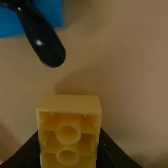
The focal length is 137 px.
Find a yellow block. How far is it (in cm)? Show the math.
Location: (69, 104)
Opposite edges: (37, 130), (100, 130)
Size in pixels = 100 - 37 = 63 px
Actual size: about 3.3 cm
Distance = focal length * actual size / size in pixels = 137 * 3.3 / 63 = 7.2 cm
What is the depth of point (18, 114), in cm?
10.1
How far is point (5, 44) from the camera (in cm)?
8.6
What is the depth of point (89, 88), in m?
0.090
